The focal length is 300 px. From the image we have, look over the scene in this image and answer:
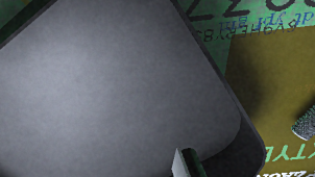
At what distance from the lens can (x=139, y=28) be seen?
0.203 metres

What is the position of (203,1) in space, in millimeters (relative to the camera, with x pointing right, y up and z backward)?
(27, 54, -205)

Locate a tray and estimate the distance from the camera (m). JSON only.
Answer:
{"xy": [86, 111], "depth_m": 0.231}

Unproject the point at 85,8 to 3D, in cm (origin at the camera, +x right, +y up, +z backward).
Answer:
(-4.5, 5.0, -18.8)

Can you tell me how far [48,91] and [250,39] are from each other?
0.146m

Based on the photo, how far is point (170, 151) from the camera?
0.272 m

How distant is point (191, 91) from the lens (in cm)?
23.9

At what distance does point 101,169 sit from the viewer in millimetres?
270

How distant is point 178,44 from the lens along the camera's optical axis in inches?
8.46

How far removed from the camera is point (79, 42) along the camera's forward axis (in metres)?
0.199

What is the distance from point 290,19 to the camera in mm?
225

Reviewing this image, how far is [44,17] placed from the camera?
184 mm
